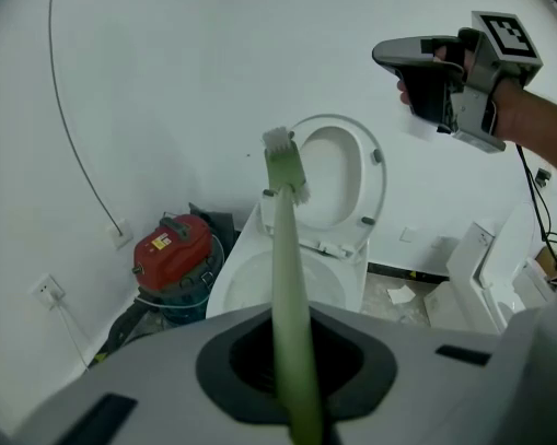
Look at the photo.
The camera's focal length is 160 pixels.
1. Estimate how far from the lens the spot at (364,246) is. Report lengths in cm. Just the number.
43.9
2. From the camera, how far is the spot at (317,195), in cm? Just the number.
49.3
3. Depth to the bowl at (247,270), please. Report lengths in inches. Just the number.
19.1
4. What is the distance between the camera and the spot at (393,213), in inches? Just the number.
28.7
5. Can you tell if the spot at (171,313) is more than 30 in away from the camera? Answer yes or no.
no
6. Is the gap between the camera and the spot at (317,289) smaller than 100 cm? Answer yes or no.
yes
